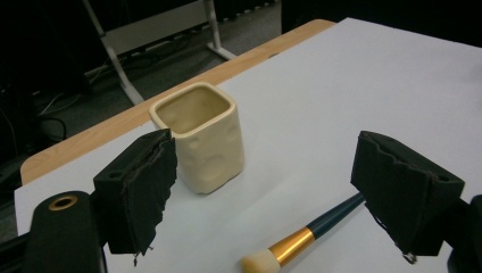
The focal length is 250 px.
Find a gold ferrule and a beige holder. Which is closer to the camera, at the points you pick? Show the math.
Gold ferrule: pixel (288, 247), depth ≈ 24.2 cm
Beige holder: pixel (196, 110), depth ≈ 32.3 cm
Compare the depths: 24.2 < 32.3
Answer: gold ferrule
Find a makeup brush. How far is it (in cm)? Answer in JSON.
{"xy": [266, 261], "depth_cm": 23.1}
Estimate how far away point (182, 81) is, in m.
1.69
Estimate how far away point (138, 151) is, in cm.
8.2
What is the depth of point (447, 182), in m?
0.06
